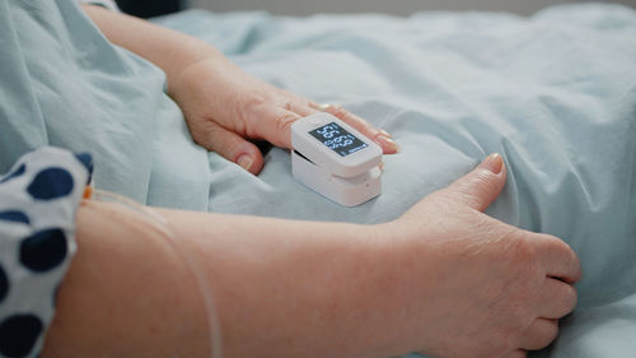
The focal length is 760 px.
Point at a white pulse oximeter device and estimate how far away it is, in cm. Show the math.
Pixel: (335, 159)
Edge pixels: (293, 124), (377, 195)
Size in the image = sqrt((377 - 293)**2 + (195 - 124)**2) = 110 px
Actual size ~ 6.2 cm
Depth = focal length * actual size / size in the image = 760 * 6.2 / 110 = 42.8 cm
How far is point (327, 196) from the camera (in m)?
0.430
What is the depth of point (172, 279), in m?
0.338
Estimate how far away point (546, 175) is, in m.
0.448
